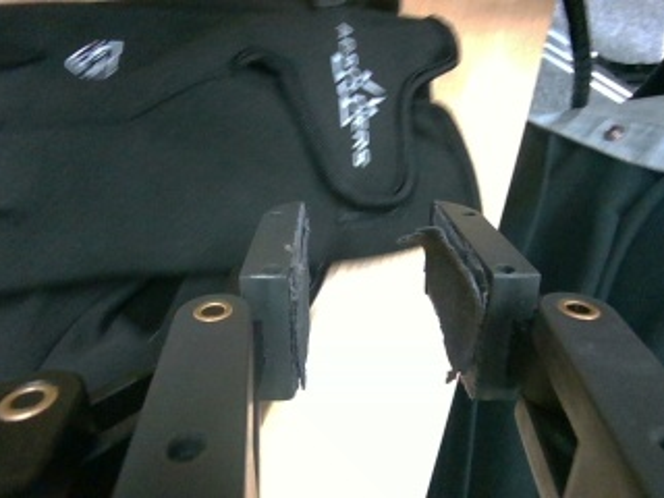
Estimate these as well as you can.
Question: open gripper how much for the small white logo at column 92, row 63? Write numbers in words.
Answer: seventeen millimetres

